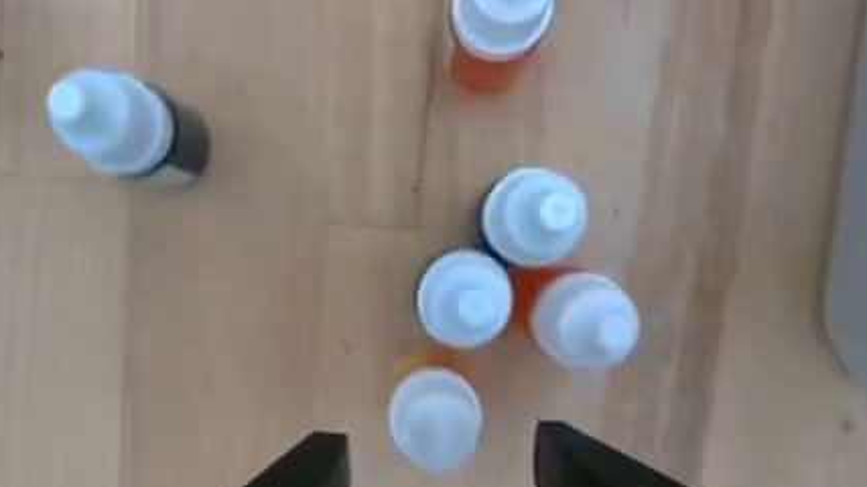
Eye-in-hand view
Drawing a vertical divider line midway between the orange small bottle near column 502, row 3 and the small white-capped bottle near column 141, row 136, which side of it is the orange small bottle near column 502, row 3 on, right or left?
1. left
2. right
=> 2.
Approaching the small white-capped bottle near column 141, row 136 to sweep it apart from the orange small bottle near column 502, row 3: come at it from the right or left, in camera terms?
1. right
2. left
=> 1.
After mirroring the image top-to-bottom, which would appear higher, the orange small bottle near column 502, row 3 or the small white-capped bottle near column 141, row 136?
1. the orange small bottle
2. the small white-capped bottle
=> 2.
